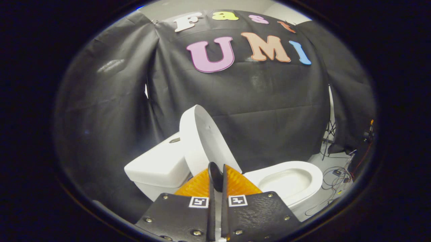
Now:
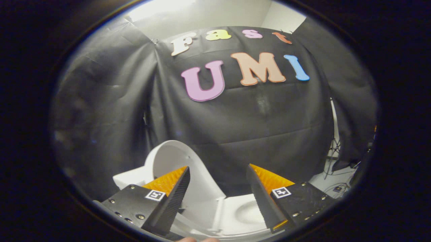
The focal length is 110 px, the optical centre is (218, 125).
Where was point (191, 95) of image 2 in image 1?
[198, 67]
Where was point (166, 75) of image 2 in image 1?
[168, 50]
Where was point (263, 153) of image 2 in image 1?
[270, 125]
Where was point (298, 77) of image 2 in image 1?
[301, 60]
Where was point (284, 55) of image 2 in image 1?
[289, 41]
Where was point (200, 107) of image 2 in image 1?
[207, 78]
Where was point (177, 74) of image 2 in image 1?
[182, 47]
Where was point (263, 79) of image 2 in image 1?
[271, 57]
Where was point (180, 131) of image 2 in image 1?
[186, 102]
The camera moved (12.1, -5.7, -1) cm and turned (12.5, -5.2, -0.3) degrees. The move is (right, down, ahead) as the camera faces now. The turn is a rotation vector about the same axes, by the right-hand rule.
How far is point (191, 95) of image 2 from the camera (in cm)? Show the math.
Same point in image 1: (198, 67)
Lens distortion: too large to triangulate
Estimated depth: about 71.1 cm
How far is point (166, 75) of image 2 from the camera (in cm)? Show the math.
Same point in image 1: (168, 50)
Lens distortion: too large to triangulate
Estimated depth: about 74.2 cm
